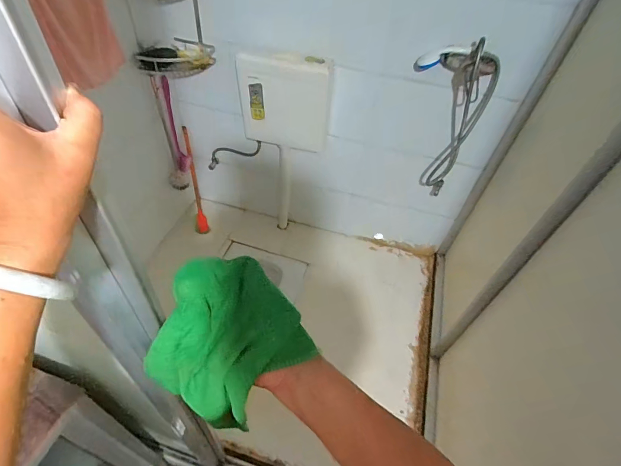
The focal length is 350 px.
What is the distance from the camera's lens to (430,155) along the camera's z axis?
5.178 feet

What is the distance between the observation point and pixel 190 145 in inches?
68.94

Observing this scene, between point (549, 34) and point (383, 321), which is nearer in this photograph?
point (549, 34)

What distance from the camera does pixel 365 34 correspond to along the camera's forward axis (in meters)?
2.086

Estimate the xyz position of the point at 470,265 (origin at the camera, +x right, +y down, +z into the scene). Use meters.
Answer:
(0.722, 0.148, 1.582)

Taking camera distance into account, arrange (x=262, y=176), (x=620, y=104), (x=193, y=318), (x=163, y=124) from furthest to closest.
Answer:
(x=262, y=176) > (x=163, y=124) > (x=620, y=104) > (x=193, y=318)

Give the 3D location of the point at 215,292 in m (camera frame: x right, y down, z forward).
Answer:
(-0.101, 0.063, 0.372)

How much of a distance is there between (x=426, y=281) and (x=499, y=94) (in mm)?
889

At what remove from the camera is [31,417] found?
568 millimetres

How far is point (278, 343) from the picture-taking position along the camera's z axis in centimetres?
37.0

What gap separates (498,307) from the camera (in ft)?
3.991

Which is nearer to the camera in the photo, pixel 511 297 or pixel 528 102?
pixel 511 297

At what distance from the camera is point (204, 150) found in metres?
1.767

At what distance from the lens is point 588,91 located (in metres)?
0.932

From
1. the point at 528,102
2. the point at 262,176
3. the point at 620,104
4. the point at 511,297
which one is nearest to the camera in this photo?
the point at 620,104

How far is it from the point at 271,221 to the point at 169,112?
0.744 metres

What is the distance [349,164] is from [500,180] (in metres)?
0.718

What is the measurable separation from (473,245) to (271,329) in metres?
1.452

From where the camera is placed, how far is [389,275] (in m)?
1.810

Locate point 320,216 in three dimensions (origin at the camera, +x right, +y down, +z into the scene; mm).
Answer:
(54, -89, 1926)

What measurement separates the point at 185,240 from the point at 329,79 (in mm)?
1056

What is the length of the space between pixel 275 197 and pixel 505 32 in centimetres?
124.6

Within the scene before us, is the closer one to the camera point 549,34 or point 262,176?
point 549,34
